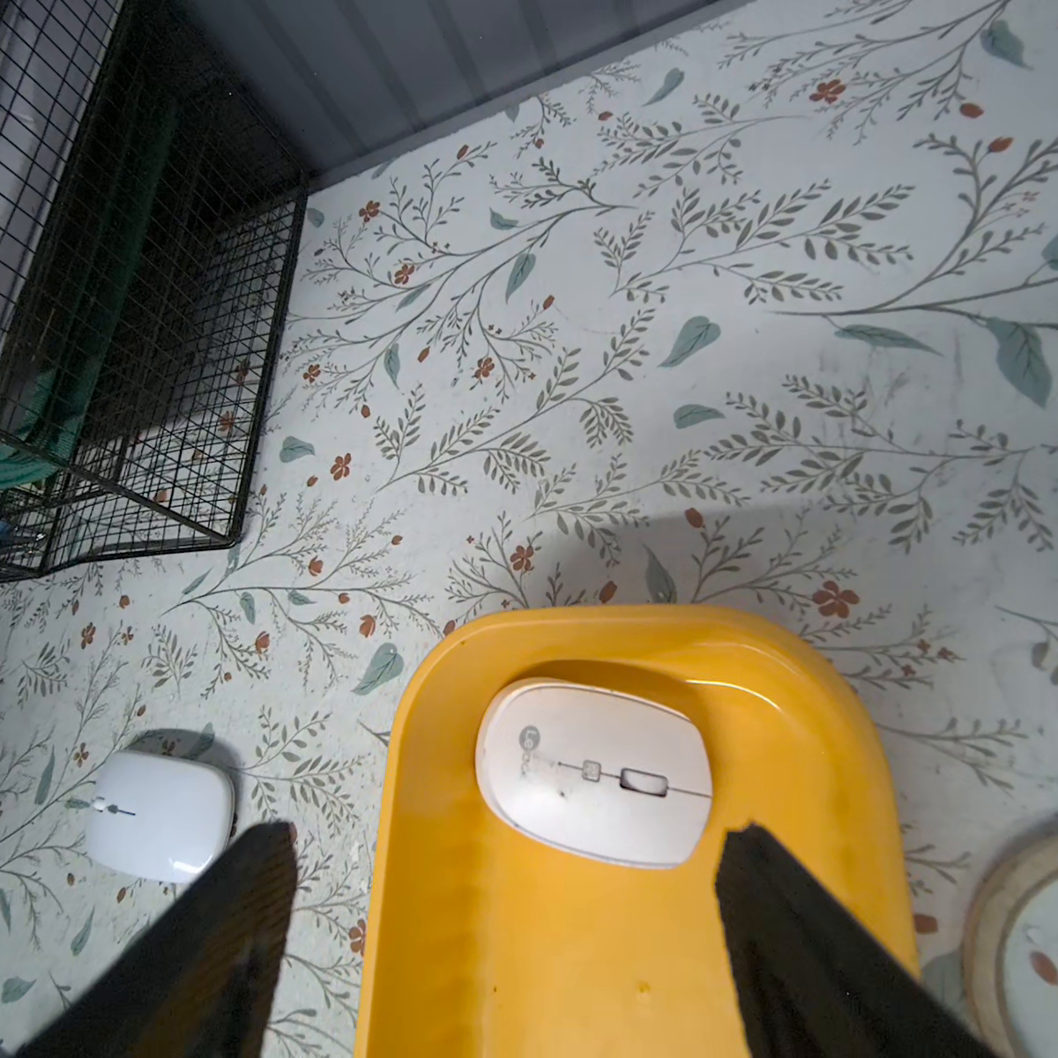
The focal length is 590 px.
Query: What would a ruler say the white mouse at <592, 762> is, lengthwise?
A. 92 mm B. 191 mm
Result: A
Query: The white mouse at <592, 762> — depth?
A. 319 mm B. 225 mm
Result: B
